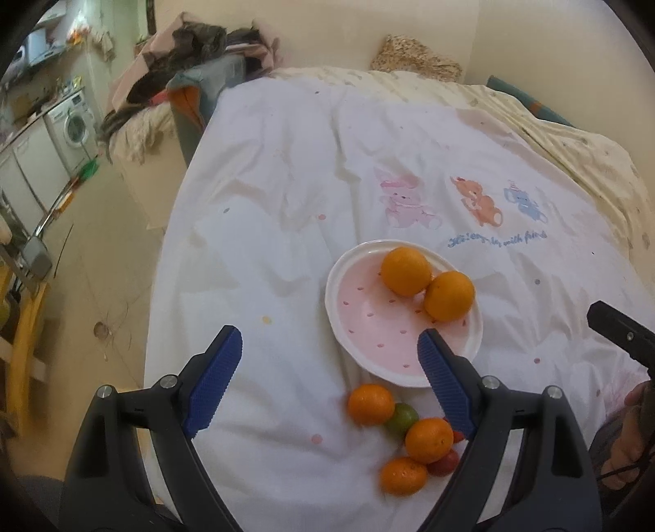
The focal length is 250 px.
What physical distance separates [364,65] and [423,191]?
1361 millimetres

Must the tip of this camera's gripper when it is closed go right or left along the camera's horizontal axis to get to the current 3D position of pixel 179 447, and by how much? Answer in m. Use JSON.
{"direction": "left", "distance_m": 0.038}

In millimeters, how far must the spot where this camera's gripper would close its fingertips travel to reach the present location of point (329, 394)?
124

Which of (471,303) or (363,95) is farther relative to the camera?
(363,95)

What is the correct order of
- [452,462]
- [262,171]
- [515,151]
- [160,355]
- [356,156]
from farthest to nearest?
[515,151], [356,156], [262,171], [160,355], [452,462]

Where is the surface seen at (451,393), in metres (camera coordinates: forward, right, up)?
(0.072, 0.043, -0.046)

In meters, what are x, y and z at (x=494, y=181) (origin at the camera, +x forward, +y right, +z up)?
(0.477, 0.386, 0.191)

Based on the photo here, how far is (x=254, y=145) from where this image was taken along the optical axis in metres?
0.407

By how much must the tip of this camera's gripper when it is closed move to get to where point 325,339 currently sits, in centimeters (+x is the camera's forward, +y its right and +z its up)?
(11.9, -0.4, -4.3)

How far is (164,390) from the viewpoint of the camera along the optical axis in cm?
6.2

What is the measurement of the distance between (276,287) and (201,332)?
97mm

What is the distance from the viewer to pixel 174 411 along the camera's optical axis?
0.055 m

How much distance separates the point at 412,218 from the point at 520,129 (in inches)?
32.55

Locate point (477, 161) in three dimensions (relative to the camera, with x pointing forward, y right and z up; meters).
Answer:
(0.518, 0.370, 0.253)

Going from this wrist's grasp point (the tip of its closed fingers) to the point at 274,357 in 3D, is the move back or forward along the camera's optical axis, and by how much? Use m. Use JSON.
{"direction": "forward", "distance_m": 0.094}

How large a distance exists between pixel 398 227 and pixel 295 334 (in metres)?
0.228

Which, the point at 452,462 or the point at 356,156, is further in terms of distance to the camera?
the point at 356,156

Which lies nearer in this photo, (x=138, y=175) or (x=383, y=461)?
(x=383, y=461)

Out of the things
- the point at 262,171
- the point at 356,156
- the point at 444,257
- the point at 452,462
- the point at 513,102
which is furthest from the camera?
the point at 513,102

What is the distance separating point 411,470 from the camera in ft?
0.505

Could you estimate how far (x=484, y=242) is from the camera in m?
0.345

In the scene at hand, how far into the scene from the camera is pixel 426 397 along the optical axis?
0.225 meters

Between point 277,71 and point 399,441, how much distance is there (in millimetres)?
1123

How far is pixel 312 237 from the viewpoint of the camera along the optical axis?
332 millimetres

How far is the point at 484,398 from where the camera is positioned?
6.1 centimetres

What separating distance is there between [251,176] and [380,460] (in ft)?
1.362

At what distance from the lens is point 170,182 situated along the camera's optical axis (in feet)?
2.195
